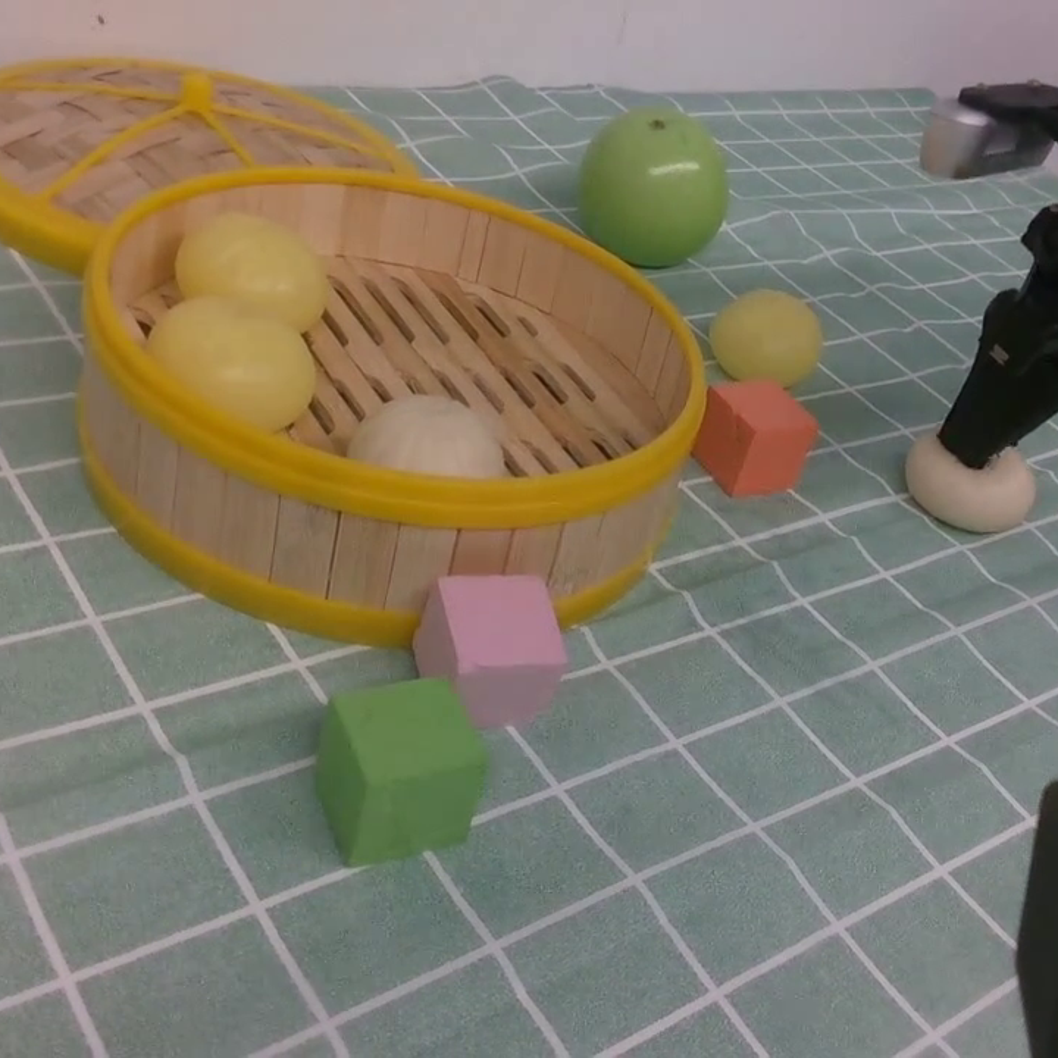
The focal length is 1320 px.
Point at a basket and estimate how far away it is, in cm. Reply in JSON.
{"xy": [492, 313], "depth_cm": 56.0}
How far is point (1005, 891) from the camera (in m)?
0.410
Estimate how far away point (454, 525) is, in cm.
39.9
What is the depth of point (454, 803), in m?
0.359
